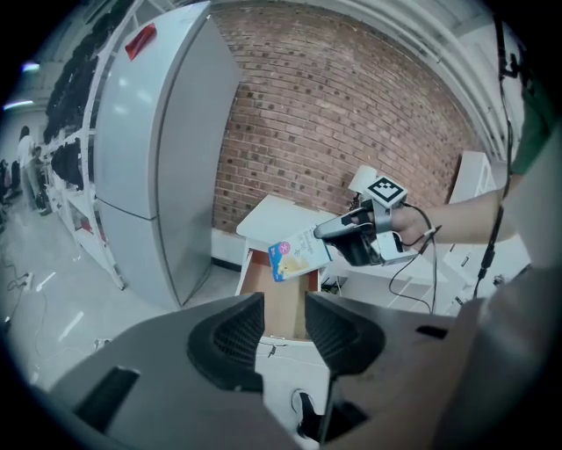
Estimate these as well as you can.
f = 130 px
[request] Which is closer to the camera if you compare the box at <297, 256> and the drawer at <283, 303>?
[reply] The box.
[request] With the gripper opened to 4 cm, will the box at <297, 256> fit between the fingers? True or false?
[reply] false
